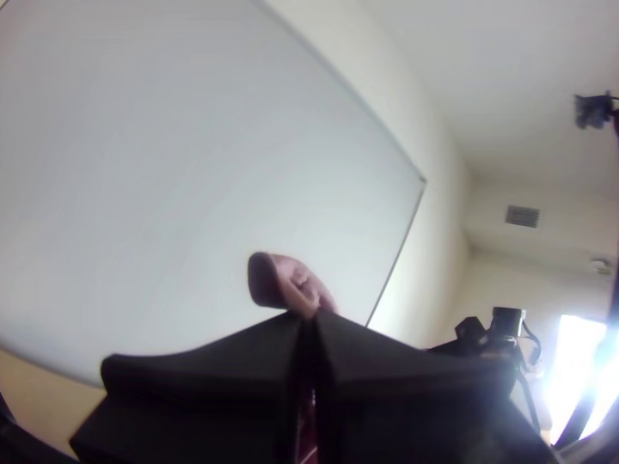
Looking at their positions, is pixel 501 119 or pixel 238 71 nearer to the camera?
pixel 238 71

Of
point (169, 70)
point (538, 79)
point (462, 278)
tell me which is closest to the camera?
point (169, 70)

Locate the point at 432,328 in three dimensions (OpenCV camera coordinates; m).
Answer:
(0.861, 0.670, 1.864)

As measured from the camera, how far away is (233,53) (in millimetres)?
769

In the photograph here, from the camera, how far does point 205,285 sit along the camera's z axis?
842 millimetres

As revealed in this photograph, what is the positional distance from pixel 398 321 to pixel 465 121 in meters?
1.206

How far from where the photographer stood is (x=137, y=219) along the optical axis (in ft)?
2.261

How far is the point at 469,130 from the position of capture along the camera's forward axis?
4.922ft

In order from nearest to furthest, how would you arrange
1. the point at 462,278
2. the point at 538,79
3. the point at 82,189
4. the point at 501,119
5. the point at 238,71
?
the point at 82,189 → the point at 238,71 → the point at 538,79 → the point at 501,119 → the point at 462,278

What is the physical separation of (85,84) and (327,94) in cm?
81.4

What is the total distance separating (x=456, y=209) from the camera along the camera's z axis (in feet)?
5.902

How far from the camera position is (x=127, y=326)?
694 mm

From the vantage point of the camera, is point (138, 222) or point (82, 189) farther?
point (138, 222)

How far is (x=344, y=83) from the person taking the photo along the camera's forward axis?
1.055m

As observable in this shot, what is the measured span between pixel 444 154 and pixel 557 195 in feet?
2.930

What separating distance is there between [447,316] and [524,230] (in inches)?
34.09

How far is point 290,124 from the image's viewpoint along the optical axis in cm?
94.0

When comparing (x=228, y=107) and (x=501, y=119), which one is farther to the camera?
(x=501, y=119)

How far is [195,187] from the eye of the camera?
0.781 metres

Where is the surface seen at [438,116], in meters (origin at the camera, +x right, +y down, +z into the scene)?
(0.752, -0.679, 1.529)

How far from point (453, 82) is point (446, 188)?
0.662 metres

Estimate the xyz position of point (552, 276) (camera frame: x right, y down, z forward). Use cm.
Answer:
(178.9, 31.5, 162.4)

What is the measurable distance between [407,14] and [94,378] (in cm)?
178.5
